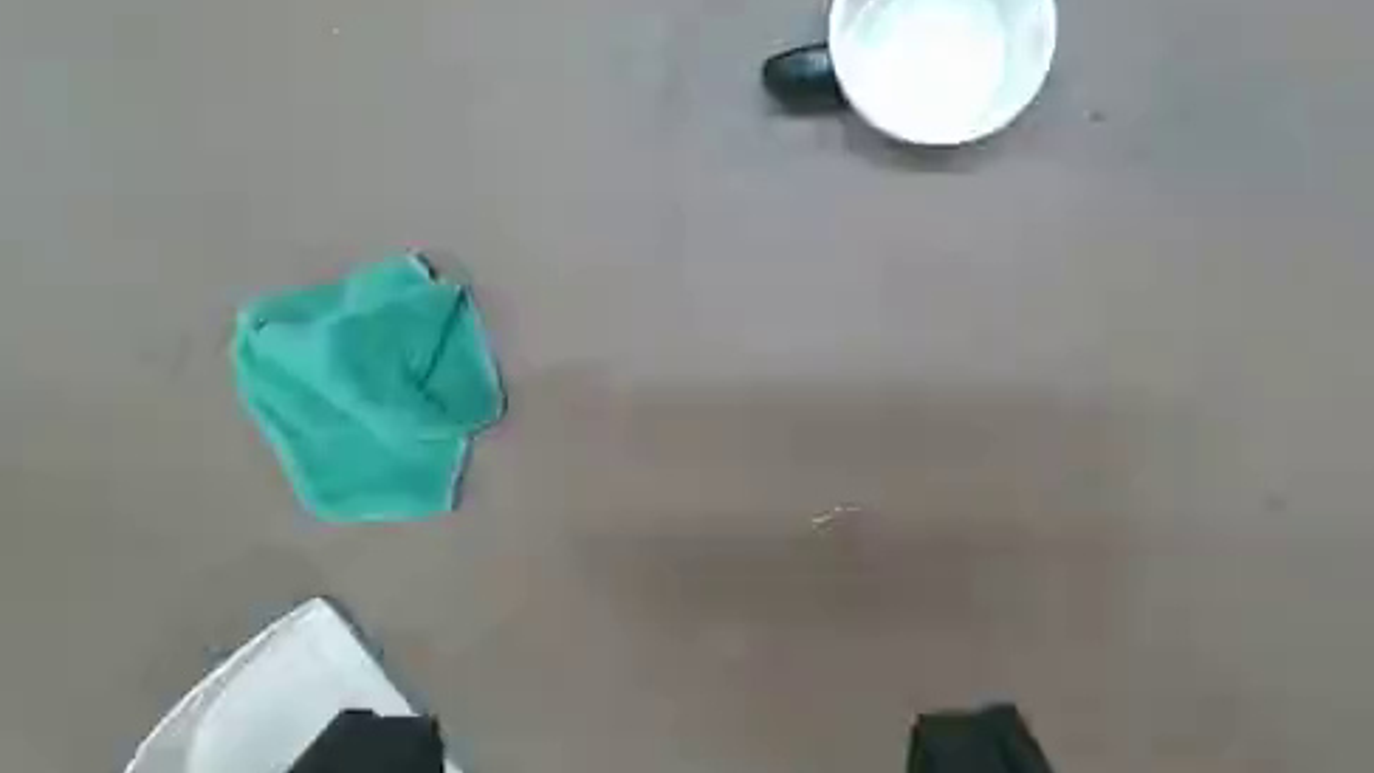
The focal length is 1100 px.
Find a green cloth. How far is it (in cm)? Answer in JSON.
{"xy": [371, 390], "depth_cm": 54.7}
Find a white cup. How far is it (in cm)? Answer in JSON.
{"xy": [943, 26], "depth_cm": 52.6}
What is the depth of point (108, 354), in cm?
58.4
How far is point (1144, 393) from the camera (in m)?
0.566
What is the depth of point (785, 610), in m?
0.595
